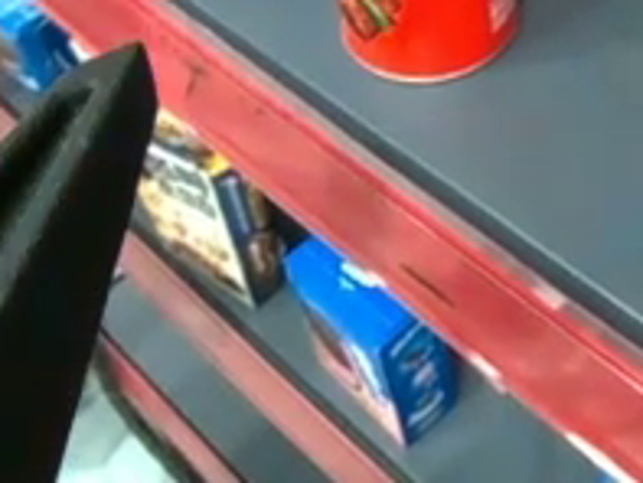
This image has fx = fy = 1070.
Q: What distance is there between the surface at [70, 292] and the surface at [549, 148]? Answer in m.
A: 0.27
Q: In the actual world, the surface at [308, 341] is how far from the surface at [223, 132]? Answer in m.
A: 0.36
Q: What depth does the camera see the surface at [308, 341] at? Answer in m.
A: 0.78
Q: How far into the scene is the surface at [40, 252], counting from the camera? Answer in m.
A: 0.10
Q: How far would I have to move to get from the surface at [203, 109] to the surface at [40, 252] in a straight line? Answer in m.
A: 0.35
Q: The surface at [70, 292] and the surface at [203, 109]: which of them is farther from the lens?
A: surface at [203, 109]
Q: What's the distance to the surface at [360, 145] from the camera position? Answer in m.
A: 0.37
